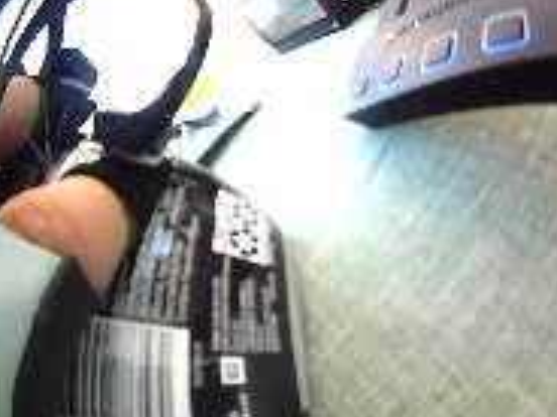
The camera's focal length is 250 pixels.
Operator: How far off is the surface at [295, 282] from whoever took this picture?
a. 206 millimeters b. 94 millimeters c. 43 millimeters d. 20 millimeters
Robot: b. 94 millimeters
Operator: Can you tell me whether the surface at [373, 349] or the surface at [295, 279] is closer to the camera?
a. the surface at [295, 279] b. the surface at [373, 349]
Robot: b. the surface at [373, 349]
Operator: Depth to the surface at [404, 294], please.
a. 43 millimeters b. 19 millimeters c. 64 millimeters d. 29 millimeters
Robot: c. 64 millimeters
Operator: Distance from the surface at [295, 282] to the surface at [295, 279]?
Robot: 2 millimeters
